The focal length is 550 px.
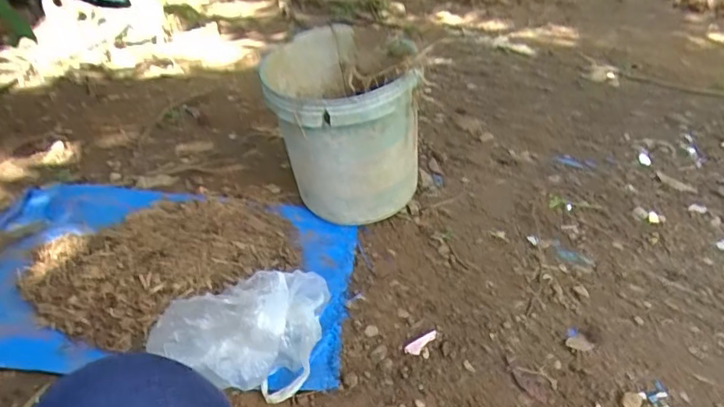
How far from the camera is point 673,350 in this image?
90.9cm

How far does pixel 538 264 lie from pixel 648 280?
0.686ft

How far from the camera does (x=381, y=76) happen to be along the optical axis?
1.00m

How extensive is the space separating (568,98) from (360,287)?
1.15 meters

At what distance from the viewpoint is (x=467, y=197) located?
1.25 m

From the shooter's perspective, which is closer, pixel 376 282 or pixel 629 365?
pixel 629 365

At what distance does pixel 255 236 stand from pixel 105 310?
288 millimetres

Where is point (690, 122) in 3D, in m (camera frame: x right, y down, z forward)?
(1.056, -0.260, 1.759)

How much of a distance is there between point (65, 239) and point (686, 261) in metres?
1.23

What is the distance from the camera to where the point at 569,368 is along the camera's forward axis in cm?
87.0

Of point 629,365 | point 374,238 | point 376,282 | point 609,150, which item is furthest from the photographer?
point 609,150

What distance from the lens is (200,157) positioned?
143.2cm

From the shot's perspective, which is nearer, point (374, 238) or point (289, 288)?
point (289, 288)

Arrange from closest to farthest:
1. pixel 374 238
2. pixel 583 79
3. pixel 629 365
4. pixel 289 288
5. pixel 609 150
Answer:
pixel 289 288 < pixel 629 365 < pixel 374 238 < pixel 609 150 < pixel 583 79

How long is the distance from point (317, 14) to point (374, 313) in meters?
2.17

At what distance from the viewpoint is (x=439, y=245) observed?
111.1cm

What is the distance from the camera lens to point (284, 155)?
1.41 meters

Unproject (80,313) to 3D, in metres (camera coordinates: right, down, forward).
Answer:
(-0.450, 0.177, 0.874)

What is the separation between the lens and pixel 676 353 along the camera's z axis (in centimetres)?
90.5

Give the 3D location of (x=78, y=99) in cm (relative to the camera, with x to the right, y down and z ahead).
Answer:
(-98.0, -36.0, 189.0)

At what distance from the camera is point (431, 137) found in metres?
1.53

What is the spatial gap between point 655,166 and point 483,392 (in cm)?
95.2

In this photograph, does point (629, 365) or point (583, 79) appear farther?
point (583, 79)
